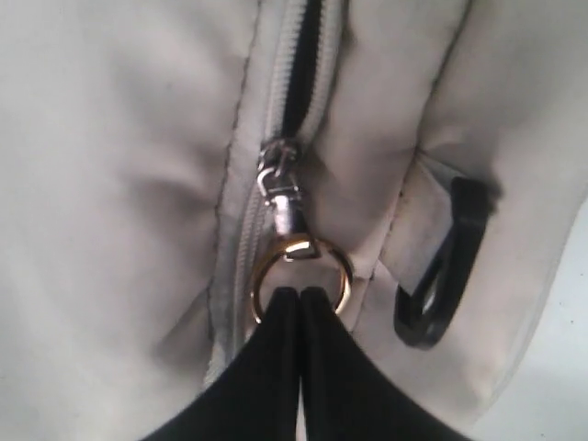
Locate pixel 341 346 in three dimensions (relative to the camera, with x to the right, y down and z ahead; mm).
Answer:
(9, 28, 86)

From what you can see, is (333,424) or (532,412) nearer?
(333,424)

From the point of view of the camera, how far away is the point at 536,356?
28.9 centimetres

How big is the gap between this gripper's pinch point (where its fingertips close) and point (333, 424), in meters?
0.06

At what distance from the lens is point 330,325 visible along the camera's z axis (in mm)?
93

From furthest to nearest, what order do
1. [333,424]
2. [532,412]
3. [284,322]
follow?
1. [532,412]
2. [284,322]
3. [333,424]

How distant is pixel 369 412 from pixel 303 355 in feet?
0.09

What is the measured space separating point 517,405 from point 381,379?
10.98 inches

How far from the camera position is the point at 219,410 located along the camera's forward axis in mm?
66

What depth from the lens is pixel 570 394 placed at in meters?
0.29

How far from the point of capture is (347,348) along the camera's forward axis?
85 mm

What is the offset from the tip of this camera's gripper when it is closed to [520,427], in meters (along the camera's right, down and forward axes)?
(0.149, 0.119, 0.183)

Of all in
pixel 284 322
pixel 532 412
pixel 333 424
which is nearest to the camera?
pixel 333 424

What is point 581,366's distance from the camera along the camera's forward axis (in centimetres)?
28.7

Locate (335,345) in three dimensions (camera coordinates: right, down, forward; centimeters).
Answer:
(0.8, 2.8, 8.6)

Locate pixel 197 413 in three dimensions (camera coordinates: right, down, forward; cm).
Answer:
(-1.4, 3.1, 6.5)

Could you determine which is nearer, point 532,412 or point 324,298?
point 324,298

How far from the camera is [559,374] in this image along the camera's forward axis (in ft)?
0.95

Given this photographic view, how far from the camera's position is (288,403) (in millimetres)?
71

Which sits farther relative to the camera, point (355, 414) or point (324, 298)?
point (324, 298)

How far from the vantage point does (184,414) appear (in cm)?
6.5

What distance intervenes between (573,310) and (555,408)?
69mm

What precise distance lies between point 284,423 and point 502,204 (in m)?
0.08

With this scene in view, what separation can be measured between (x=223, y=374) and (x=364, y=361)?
0.03 meters

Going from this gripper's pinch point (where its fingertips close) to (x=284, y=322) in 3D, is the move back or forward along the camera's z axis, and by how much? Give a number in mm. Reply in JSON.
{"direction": "back", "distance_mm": 25}
